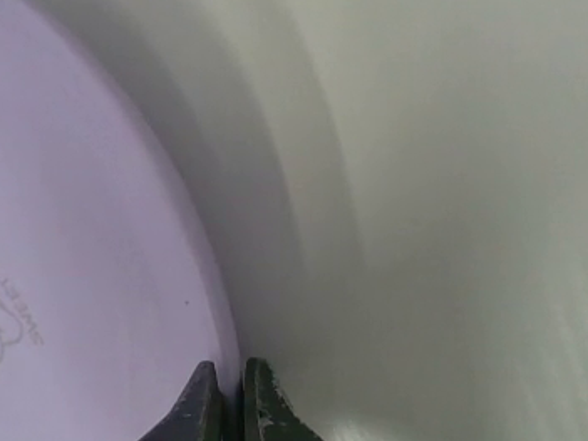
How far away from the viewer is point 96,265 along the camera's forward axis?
0.158 metres

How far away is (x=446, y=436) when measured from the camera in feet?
0.436

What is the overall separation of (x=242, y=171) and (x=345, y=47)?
3.4cm

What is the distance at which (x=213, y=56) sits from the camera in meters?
0.147

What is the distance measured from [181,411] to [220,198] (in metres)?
0.057

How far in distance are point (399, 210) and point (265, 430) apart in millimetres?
54

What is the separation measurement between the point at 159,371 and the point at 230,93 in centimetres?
6.7

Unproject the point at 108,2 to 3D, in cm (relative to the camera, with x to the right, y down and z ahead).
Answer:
(-4.4, -5.1, 15.8)

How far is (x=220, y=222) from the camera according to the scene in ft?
0.495

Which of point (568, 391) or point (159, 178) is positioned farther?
point (159, 178)

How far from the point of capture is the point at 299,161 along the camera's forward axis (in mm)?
141

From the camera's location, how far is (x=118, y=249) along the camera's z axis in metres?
0.154

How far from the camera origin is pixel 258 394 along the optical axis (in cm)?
11.8

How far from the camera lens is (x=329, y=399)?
144mm

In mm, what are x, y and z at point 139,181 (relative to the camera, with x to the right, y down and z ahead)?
(-35, -9, 147)

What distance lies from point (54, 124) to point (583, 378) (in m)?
0.125

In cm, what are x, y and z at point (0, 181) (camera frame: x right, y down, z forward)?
(-7.5, -1.0, 16.5)

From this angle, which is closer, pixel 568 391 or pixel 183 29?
pixel 568 391

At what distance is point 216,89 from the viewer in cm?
14.7

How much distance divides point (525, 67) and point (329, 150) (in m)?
0.039

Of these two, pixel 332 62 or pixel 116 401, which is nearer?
pixel 332 62
